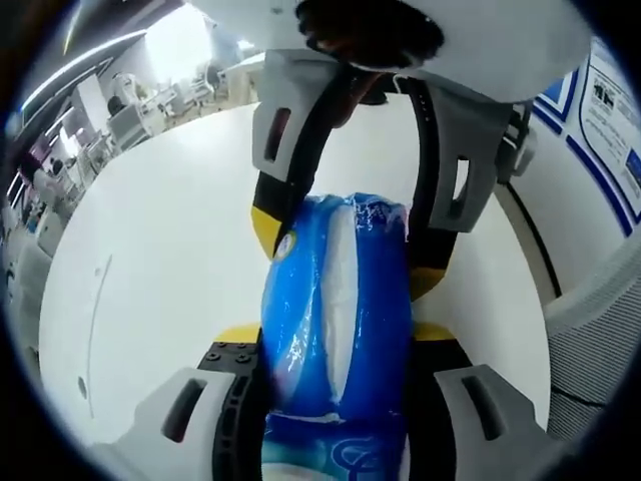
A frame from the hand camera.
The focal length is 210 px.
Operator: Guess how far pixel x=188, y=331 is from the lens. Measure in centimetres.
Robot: It's roughly 14.4 cm from the lens.
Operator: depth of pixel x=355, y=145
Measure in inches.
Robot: It's 11.1 in away.
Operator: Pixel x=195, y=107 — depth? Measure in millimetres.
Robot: That's 2647 mm.
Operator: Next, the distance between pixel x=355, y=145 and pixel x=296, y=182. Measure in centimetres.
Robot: Somewhere around 21.3 cm.
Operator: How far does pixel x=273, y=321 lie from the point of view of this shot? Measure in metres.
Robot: It's 0.086 m away.
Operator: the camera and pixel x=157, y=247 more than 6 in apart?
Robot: Yes.
